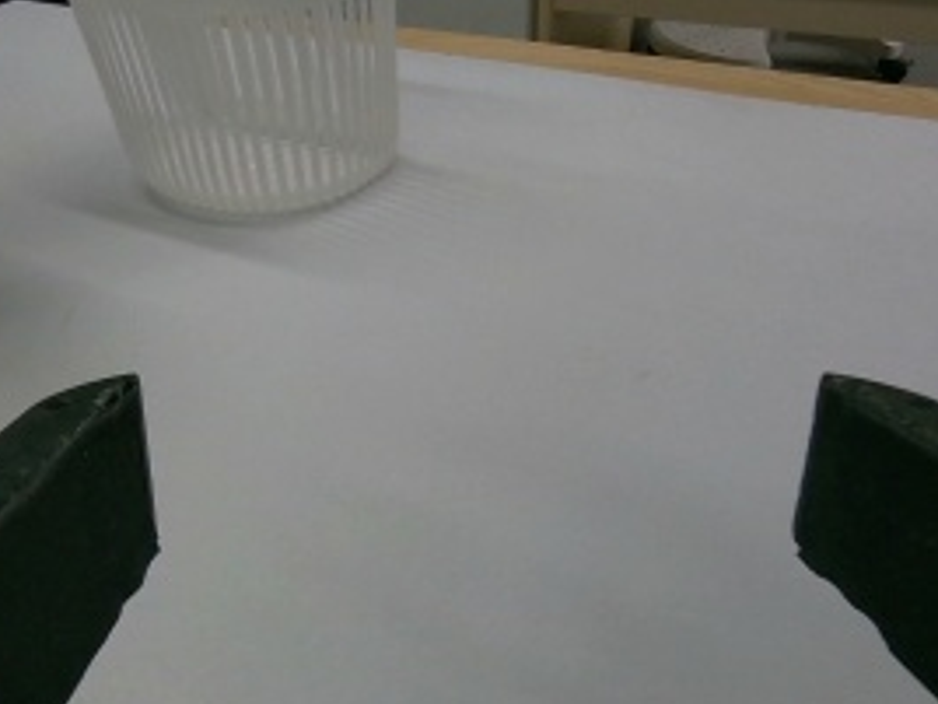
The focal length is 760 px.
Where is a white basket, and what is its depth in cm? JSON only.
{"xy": [236, 71], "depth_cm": 27.5}
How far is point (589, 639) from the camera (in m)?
0.166
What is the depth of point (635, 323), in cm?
24.7
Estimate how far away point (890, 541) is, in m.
0.083
